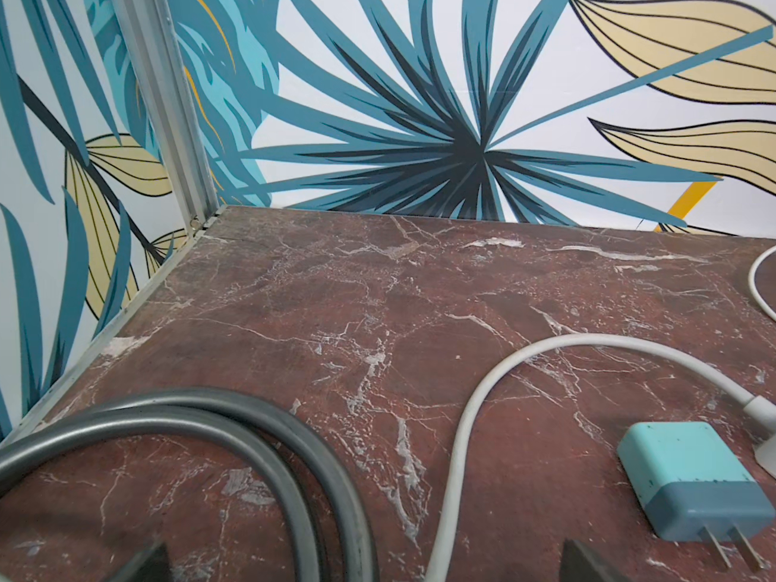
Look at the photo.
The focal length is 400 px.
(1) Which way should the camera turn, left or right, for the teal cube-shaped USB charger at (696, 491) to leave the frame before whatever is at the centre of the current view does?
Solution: left
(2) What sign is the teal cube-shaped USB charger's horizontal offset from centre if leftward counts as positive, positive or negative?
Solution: negative
